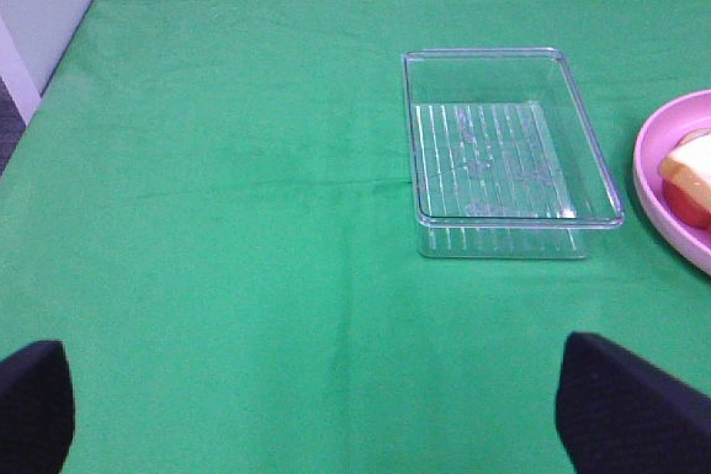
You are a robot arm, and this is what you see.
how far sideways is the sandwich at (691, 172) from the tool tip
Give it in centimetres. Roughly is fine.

Close to 28 centimetres right.

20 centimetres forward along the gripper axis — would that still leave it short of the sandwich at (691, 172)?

yes

